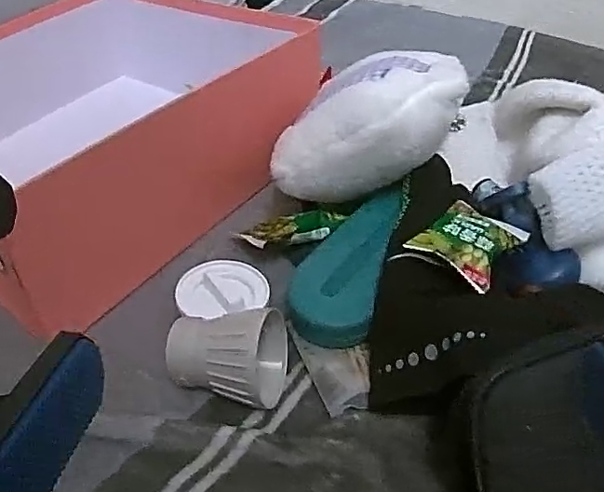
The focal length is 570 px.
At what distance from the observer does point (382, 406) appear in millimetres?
326

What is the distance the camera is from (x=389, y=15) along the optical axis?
2.651 ft

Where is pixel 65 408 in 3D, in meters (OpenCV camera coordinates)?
(-0.044, 0.031, 0.098)

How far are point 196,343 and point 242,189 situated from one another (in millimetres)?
191

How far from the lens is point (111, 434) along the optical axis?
0.305 metres

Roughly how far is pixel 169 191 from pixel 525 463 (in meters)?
0.293

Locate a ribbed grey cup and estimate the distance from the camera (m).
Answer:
(231, 354), 0.313 m

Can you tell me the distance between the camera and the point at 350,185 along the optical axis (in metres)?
0.400

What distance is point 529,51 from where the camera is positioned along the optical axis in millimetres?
705

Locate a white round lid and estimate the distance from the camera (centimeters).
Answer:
[221,288], 38.5 centimeters

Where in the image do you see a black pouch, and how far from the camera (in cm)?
(537, 437), 24.9 cm

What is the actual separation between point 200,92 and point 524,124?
10.75 inches

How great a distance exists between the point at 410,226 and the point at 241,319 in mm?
126

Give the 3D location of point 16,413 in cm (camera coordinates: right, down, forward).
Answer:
(-4.7, 2.9, 8.5)

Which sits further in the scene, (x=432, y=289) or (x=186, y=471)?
(x=432, y=289)

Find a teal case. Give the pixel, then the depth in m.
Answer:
(347, 280), 0.367 m

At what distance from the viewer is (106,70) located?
665 mm

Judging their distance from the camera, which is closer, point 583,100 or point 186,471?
point 186,471

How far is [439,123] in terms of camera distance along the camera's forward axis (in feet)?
1.271

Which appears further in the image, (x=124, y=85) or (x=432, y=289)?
(x=124, y=85)

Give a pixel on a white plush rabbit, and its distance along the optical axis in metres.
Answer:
(583, 162), 0.345 metres

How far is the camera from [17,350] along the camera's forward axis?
1.180 feet
